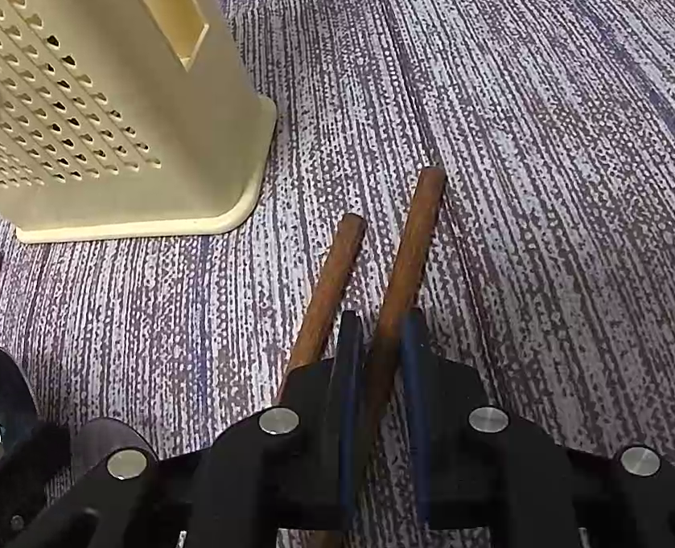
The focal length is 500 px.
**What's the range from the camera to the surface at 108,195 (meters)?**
0.158 meters

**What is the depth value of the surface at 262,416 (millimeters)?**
83 millimeters

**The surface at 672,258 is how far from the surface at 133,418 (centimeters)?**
16.8 centimeters

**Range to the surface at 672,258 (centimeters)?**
11.5 centimeters

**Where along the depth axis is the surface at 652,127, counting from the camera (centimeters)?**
13.5 centimeters

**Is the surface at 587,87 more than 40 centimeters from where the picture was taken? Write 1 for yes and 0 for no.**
0

